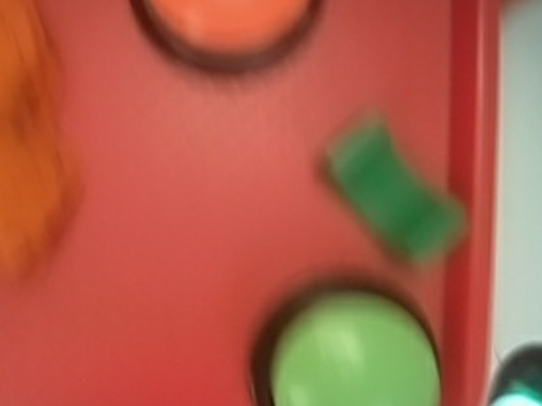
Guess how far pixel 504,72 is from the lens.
31.2 cm.
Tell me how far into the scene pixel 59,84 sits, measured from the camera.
28.9 cm.
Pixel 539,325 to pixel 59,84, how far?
25.7 cm.
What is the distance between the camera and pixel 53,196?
27.6 cm.
